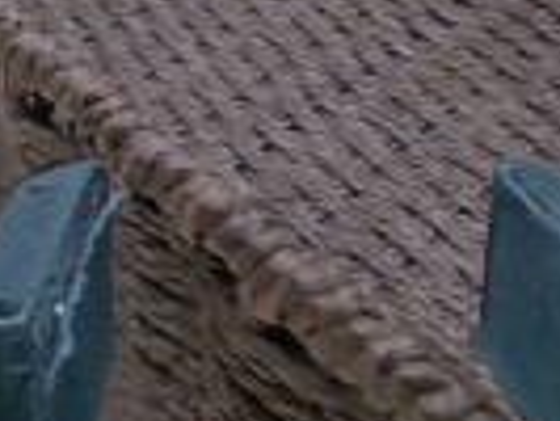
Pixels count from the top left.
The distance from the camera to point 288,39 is 30 centimeters.
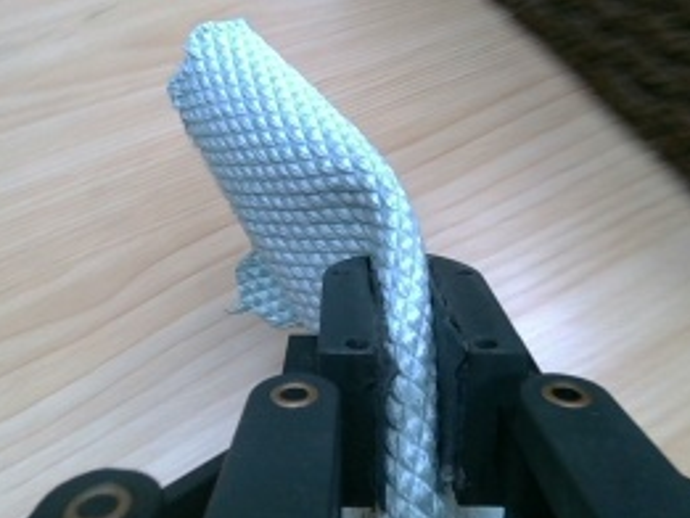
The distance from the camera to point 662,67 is 19 centimeters.
